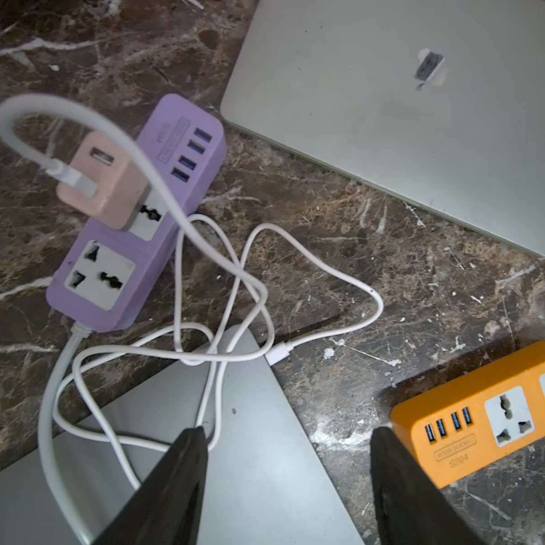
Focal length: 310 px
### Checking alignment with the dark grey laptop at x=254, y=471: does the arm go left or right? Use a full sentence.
The side of the gripper that the dark grey laptop at x=254, y=471 is on is the left.

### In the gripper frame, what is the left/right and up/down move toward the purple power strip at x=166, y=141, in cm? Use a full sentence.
The alignment correction needed for the purple power strip at x=166, y=141 in the gripper frame is 8.2 cm to the left and 6.8 cm up.

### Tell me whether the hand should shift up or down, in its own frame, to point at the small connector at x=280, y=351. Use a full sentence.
For pointing at the small connector at x=280, y=351, the required vertical shift in the gripper's own frame is down.

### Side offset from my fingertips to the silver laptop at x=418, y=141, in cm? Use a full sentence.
The left-right offset of the silver laptop at x=418, y=141 with respect to the end effector is 11.2 cm to the right.

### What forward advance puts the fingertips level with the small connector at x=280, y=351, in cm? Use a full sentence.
The small connector at x=280, y=351 lies ahead of the gripper tips, along the gripper axis, by 11.9 cm.

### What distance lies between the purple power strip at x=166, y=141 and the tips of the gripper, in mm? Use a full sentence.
Measured from the fingertips, the purple power strip at x=166, y=141 is 197 mm away.

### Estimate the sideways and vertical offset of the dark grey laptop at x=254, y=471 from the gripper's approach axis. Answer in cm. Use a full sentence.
To line the gripper up with the dark grey laptop at x=254, y=471 in its own frame, it should move 2.2 cm to the left and 13.2 cm down.

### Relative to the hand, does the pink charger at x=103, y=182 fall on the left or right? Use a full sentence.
With respect to the fingers, the pink charger at x=103, y=182 is located on the left.

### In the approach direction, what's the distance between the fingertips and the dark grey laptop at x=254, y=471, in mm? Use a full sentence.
For the fingertips to be even with the dark grey laptop at x=254, y=471, the arm must advance 74 mm.

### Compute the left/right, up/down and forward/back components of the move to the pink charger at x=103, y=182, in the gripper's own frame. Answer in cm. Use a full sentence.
Using the gripper's own axes, the move from the fingertips to the pink charger at x=103, y=182 is 9.7 cm to the left, 5.5 cm up and 10.4 cm forward.

